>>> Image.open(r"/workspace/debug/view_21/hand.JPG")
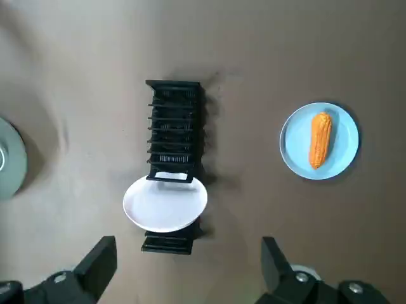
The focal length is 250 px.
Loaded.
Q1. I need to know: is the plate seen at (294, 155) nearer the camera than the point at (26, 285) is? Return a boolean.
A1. True

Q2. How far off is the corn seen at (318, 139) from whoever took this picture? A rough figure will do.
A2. 560 millimetres.

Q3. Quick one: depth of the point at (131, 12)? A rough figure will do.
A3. 598 millimetres.

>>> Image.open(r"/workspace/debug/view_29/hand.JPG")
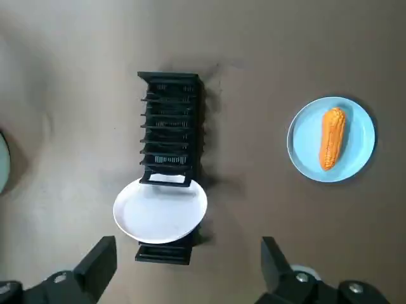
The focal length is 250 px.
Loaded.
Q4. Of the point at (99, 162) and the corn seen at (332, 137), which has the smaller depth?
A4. The corn seen at (332, 137).

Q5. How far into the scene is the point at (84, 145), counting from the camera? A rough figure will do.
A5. 586 millimetres.

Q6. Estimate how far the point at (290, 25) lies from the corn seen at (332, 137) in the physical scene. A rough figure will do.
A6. 253 millimetres.

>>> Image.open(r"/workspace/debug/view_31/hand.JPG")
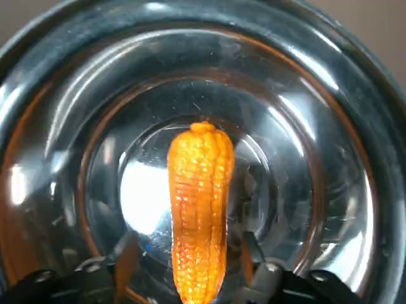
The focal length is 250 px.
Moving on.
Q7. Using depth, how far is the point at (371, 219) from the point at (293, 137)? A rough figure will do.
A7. 83 millimetres.

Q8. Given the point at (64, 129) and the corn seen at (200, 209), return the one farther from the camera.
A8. The point at (64, 129).

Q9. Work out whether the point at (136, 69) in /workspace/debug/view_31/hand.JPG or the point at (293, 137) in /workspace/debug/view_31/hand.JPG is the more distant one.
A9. The point at (293, 137) in /workspace/debug/view_31/hand.JPG.

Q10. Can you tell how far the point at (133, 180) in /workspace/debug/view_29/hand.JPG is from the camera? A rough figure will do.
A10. 590 millimetres.

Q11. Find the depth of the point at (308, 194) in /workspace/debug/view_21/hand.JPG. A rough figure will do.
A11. 619 millimetres.

